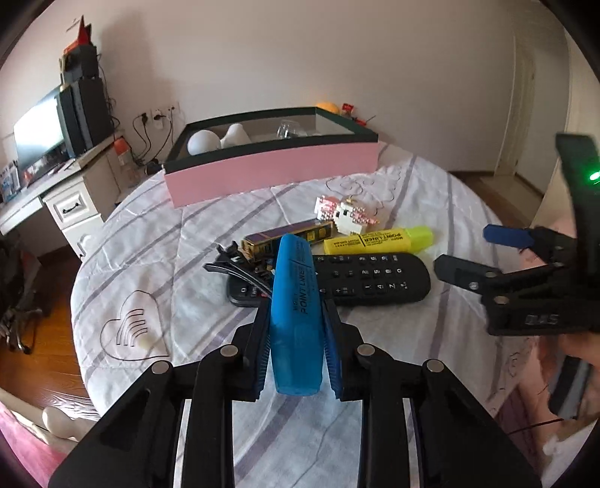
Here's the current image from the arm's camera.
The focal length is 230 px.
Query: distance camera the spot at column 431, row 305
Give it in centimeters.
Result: I'd say 14.2 centimeters.
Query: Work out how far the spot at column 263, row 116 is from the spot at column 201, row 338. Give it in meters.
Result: approx 0.428 meters
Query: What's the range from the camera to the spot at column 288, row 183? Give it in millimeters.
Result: About 280 millimeters from the camera.
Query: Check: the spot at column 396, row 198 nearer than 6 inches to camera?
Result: no
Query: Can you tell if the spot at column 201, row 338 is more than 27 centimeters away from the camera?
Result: no
